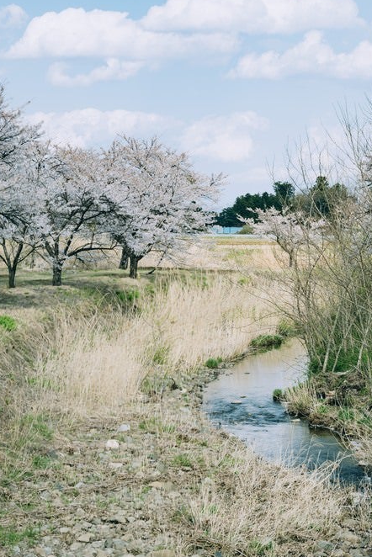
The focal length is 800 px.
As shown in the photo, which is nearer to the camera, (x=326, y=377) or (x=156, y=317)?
(x=326, y=377)

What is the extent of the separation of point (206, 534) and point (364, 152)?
22.9 ft

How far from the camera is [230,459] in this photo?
10.6 m

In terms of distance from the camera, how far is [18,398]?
12.3 m

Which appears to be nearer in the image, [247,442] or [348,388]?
[247,442]

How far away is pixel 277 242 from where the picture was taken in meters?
15.3

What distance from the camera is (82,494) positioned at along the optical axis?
9444mm

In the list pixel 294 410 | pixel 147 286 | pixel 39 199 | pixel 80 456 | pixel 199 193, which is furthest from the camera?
pixel 199 193

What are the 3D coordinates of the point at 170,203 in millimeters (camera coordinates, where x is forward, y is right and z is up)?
(29651, -569, 2796)

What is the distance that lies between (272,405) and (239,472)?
17.8ft

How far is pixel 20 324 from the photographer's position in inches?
632

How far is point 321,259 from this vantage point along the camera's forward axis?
667 inches

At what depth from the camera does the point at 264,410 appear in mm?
14760

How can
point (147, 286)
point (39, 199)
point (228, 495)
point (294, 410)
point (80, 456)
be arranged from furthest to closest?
point (147, 286) > point (39, 199) > point (294, 410) > point (80, 456) > point (228, 495)

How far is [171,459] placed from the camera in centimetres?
1081

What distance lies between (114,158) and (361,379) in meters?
16.9

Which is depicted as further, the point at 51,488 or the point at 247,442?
the point at 247,442

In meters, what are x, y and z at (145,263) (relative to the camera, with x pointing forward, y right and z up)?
(33.92, -1.72, 0.63)

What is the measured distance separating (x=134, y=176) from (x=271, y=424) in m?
15.4

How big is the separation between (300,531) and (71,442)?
164 inches

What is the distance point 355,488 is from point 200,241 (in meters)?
21.7

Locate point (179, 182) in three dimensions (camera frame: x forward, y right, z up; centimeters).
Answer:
(3056, -23, 369)

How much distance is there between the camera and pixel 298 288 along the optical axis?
15152mm
